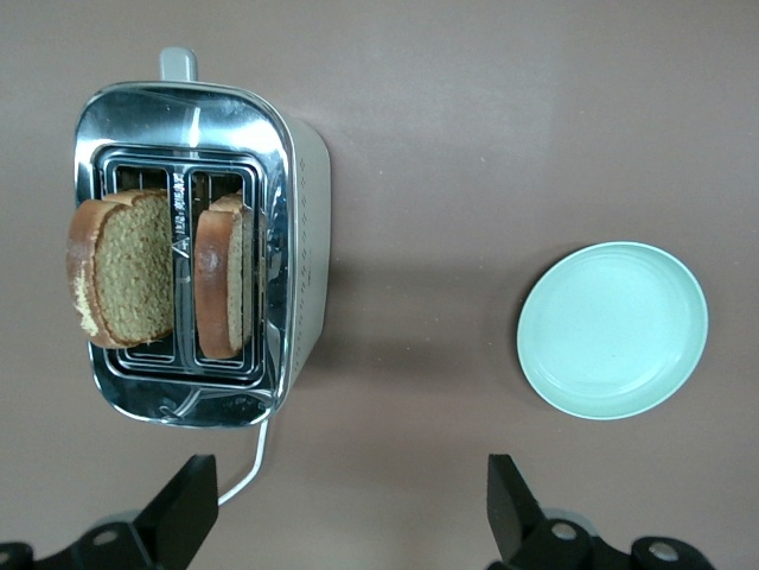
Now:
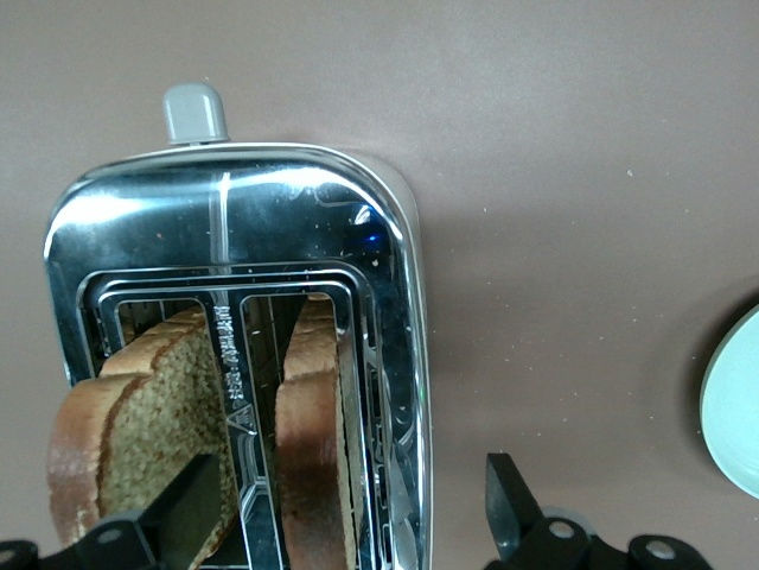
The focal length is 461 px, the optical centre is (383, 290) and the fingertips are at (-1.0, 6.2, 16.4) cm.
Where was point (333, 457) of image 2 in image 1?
[226, 244]
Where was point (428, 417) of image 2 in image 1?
[295, 262]
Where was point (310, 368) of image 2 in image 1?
[223, 209]
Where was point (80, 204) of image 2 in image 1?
[102, 102]
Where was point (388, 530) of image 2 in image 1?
[262, 335]
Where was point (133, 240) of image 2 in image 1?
[132, 127]
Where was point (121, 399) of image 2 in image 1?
[113, 210]
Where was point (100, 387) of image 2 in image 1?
[101, 202]
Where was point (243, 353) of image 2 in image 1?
[187, 205]
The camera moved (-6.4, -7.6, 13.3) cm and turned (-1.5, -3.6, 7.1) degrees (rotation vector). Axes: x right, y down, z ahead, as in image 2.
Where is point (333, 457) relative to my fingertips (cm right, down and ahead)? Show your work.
In image 1: (226, 244)
Lens distortion: small
Without the rotation = (226, 244) rotated by (1.5, 3.6, -7.1) degrees = (252, 250)
Parallax in y = 250 - 457 = -207 px
Pixels from centre = 250 - 290 = -40 px
Depth = (focal length * move down - pixels from centre * move ahead) / parallax = (461 * (-7.6) - (-40) * 13.3) / (-207) = (-3503.6 - (-532)) / (-207) = -2971.6 / (-207) = 14.4 cm
Right of the camera = (x - centre x) * depth / focal length = (333 - 383) * 14.4 / 461 = -1.6 cm
Down from the camera = (y - centre y) * depth / focal length = (457 - 290) * 14.4 / 461 = 5.2 cm
Offset = (right, down, depth) - fingertips = (-1.6, 5.2, 14.4) - (-1.0, 6.2, 16.4) = (-0.6, -1.0, -2.0) cm
Between the fingers? maybe
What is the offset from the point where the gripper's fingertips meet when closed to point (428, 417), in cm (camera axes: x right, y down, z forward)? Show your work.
In image 1: (295, 262)
Lens distortion: small
Without the rotation = (295, 262) rotated by (1.5, 3.6, -7.1) degrees = (321, 259)
Parallax in y = 259 - 417 = -158 px
Pixels from centre = 259 - 290 = -31 px
Depth = (focal length * move down - pixels from centre * move ahead) / parallax = (461 * (-7.6) - (-31) * 13.3) / (-158) = (-3503.6 - (-412.3)) / (-158) = -3091.3 / (-158) = 19.6 cm
Right of the camera = (x - centre x) * depth / focal length = (428 - 383) * 19.6 / 461 = 1.9 cm
Down from the camera = (y - centre y) * depth / focal length = (417 - 290) * 19.6 / 461 = 5.4 cm
Offset = (right, down, depth) - fingertips = (1.9, 5.4, 19.6) - (-1.0, 6.2, 16.4) = (2.9, -0.8, 3.2) cm
Between the fingers? no
